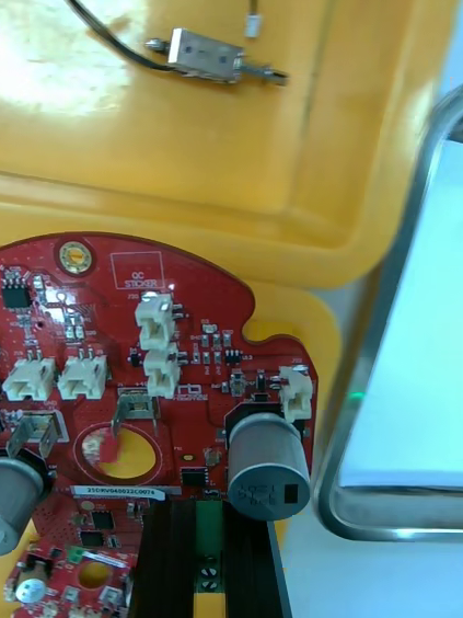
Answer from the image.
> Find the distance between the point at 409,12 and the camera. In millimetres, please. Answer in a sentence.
The range from the camera to the point at 409,12 is 140 millimeters.
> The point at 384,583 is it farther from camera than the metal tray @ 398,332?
yes
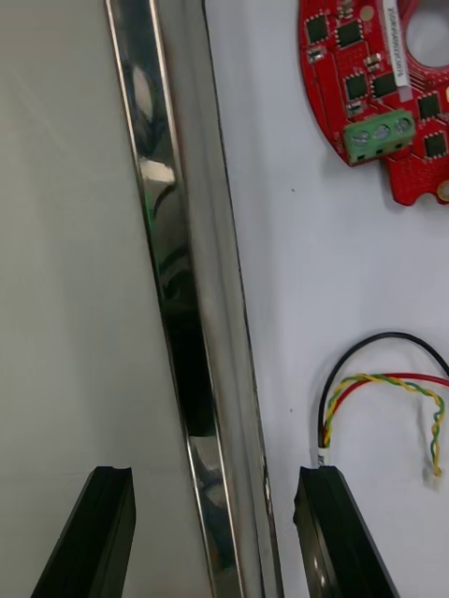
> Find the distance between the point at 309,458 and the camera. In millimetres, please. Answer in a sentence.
The range from the camera to the point at 309,458 is 143 millimeters.
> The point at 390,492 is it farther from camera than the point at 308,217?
yes
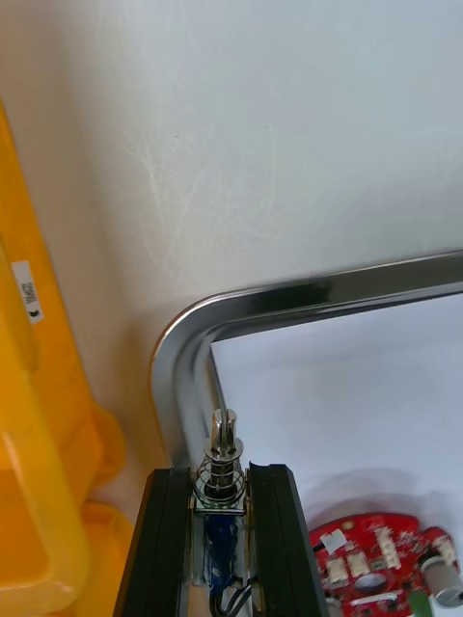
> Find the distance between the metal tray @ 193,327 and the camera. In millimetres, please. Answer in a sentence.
The range from the camera to the metal tray @ 193,327 is 149 millimeters.
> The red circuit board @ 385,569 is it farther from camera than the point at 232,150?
yes
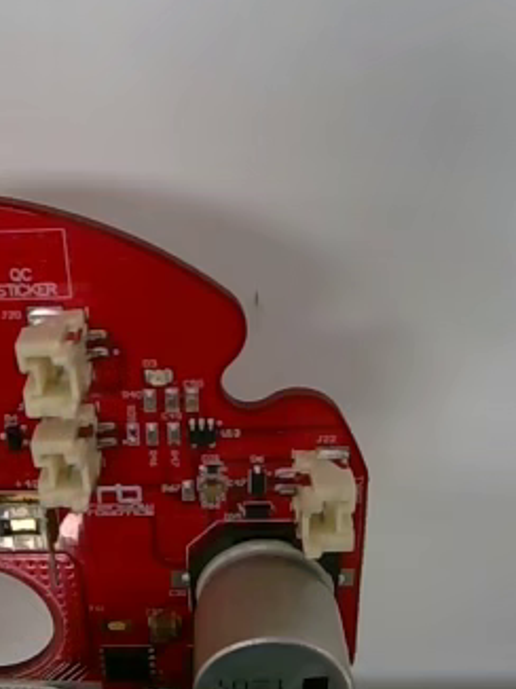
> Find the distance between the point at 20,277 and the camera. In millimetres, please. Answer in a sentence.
The range from the camera to the point at 20,277 is 88 millimeters.
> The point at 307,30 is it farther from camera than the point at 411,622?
no
